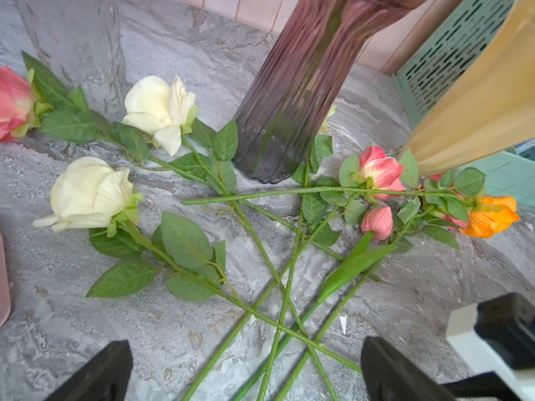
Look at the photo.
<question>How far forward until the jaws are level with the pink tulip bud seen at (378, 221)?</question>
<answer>21.2 centimetres along the approach axis.</answer>
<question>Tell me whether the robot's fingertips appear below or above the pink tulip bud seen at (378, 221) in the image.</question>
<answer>The robot's fingertips appear below the pink tulip bud seen at (378, 221) in the image.</answer>
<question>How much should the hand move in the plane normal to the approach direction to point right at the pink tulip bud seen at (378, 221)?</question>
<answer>Shift 17.0 centimetres to the right and 7.0 centimetres down.</answer>
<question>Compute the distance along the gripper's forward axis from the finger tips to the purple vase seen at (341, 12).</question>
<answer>About 13.4 centimetres, forward only.</answer>
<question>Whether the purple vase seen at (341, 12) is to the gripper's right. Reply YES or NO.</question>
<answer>YES</answer>
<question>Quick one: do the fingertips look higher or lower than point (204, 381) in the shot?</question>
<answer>In the shot, the fingertips appear higher than point (204, 381).</answer>
